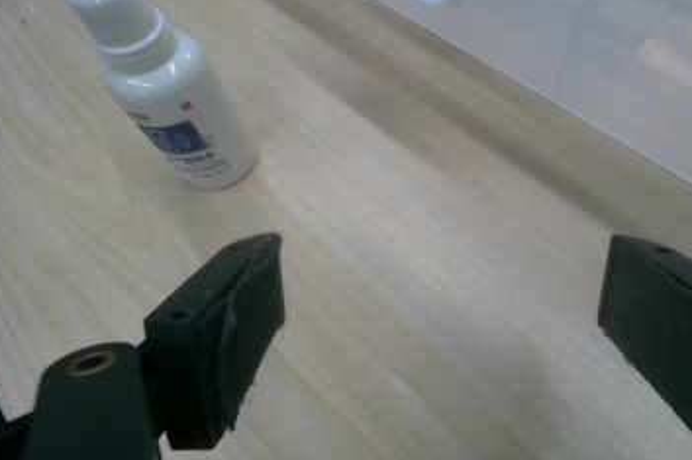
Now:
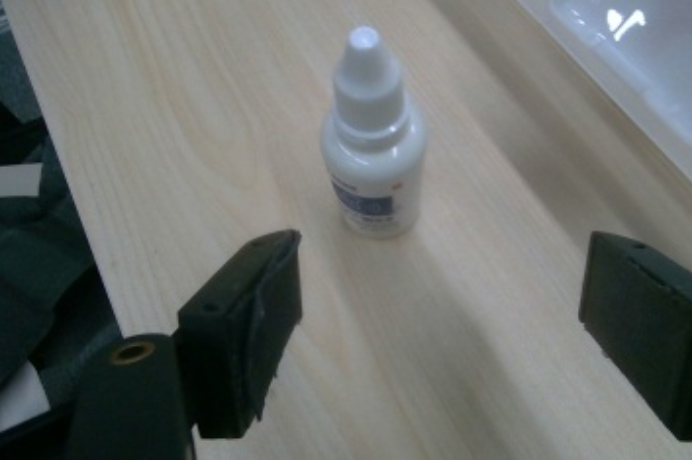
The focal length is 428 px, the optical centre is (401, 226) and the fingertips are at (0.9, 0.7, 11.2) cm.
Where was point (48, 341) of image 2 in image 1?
out of view
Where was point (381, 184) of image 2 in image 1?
[168, 106]
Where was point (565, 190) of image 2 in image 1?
[395, 110]
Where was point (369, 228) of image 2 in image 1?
[200, 173]
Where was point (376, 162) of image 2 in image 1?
[157, 82]
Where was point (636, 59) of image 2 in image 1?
out of view
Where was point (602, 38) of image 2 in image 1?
out of view
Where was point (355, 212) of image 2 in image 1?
[173, 155]
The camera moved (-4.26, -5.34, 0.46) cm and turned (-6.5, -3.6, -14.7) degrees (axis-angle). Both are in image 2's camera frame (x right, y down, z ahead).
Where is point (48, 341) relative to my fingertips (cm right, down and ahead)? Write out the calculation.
Match in image 1: out of view, so can't triangulate
Estimated depth ≈ 20.8 cm
Right of the camera ≈ -17.4 cm
Down from the camera ≈ 5.7 cm
Offset = (right, down, depth) - fingertips = (-17.4, 5.7, 20.8) - (0.9, 0.7, 11.2) = (-18.3, 5.0, 9.6) cm
Would the fingertips close on that exact spot? no
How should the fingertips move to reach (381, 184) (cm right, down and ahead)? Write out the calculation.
Match in image 1: (168, 106)
Lens distortion: small
With the camera's turn undone = (168, 106) rotated by (6.5, 3.6, 14.7) degrees = (236, 3)
Parallax in y = 3 - 184 = -181 px
Pixels from centre = 3 - 226 = -223 px
Depth = (focal length · move down - pixels from centre · move ahead) / parallax = (428 · (-5.34) - (-223) · 0.46) / (-181) = (-2285.52 - (-102.58)) / (-181) = -2182.94 / (-181) = 12.1 cm
Right of the camera = (x - centre x) · depth / focal length = (381 - 401) · 12.1 / 428 = -0.6 cm
Down from the camera = (y - centre y) · depth / focal length = (184 - 226) · 12.1 / 428 = -1.2 cm
Offset = (right, down, depth) - fingertips = (-0.6, -1.2, 12.1) - (0.9, 0.7, 11.2) = (-1.5, -1.9, 0.9) cm
Would the fingertips close on that exact spot? maybe
